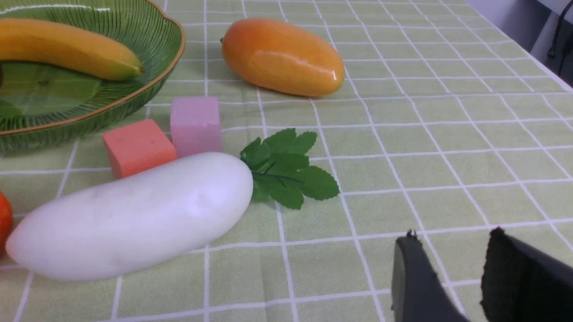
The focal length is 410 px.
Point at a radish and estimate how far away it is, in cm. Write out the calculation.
Position in the image: (134, 217)
Edge pixels: (118, 179), (146, 267)
Apparent span = √((146 − 118)² + (267 − 179)²) = 92 px
Physical span ≈ 4.9 cm
Depth = focal length × physical span ÷ apparent span = 410 × 4.9 ÷ 92 = 21.8 cm
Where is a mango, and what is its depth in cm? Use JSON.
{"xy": [282, 55], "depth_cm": 35.4}
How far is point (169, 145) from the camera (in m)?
0.27
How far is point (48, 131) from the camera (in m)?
0.27
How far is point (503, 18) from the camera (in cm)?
82.8
